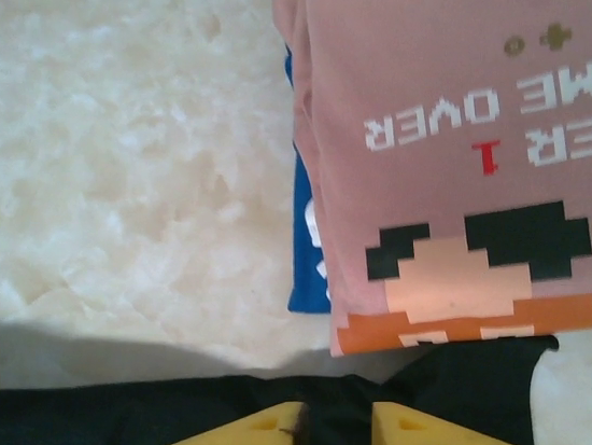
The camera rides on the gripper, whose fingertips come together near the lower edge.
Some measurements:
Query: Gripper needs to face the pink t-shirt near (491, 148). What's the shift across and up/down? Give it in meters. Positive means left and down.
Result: (-0.058, -0.042)
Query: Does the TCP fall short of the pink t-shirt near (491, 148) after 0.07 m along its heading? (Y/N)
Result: Y.
